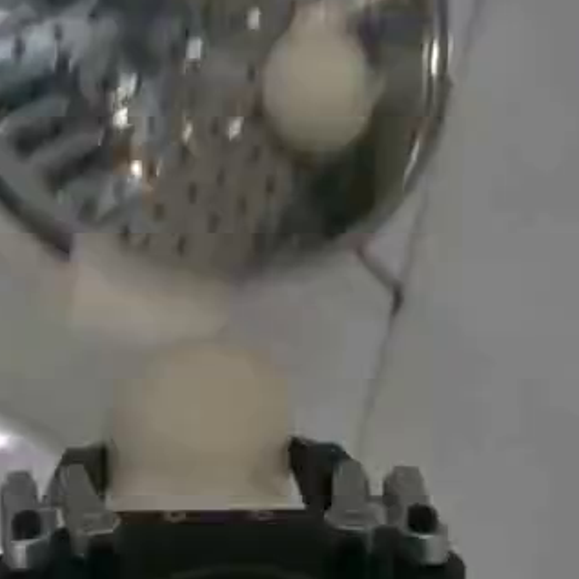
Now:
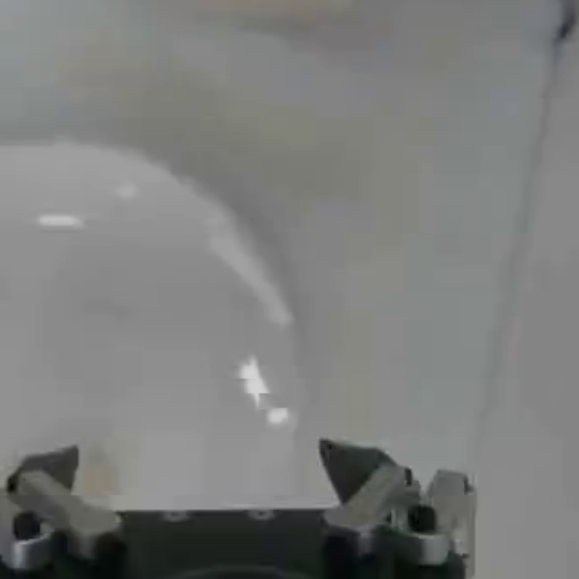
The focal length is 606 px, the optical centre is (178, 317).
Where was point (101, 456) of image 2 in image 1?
out of view
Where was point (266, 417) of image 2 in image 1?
out of view
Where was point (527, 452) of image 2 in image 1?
out of view
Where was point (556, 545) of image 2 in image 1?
out of view
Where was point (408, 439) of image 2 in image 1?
out of view
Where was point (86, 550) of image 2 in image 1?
on the gripper
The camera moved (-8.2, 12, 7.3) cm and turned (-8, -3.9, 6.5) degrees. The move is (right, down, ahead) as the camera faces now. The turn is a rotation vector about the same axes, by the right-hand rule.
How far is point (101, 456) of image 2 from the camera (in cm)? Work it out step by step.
Same point in image 1: out of view, so can't triangulate
Estimated depth ≈ 38.5 cm
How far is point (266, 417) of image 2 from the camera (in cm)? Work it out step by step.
Same point in image 1: out of view, so can't triangulate
Estimated depth ≈ 40.9 cm
